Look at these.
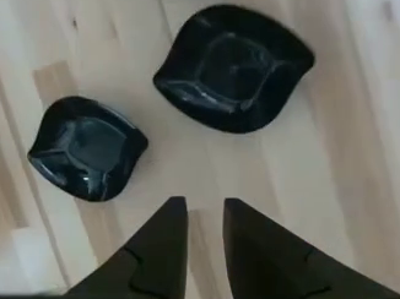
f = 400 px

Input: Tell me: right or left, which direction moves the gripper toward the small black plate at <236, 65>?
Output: right
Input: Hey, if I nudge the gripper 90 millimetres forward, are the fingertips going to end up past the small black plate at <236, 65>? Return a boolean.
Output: false
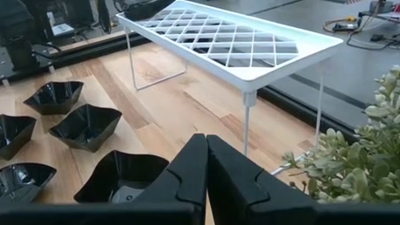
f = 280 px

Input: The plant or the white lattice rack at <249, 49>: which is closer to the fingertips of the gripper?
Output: the plant
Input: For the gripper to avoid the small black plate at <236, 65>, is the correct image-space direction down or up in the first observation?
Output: down
